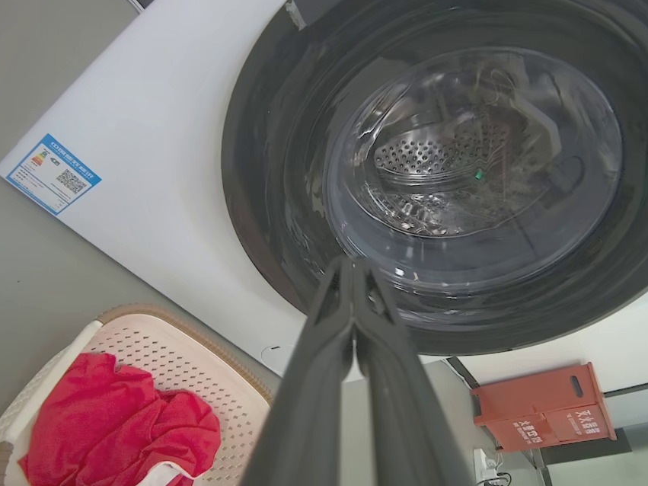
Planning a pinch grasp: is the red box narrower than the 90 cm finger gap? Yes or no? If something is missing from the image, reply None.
yes

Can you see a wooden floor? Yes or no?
no

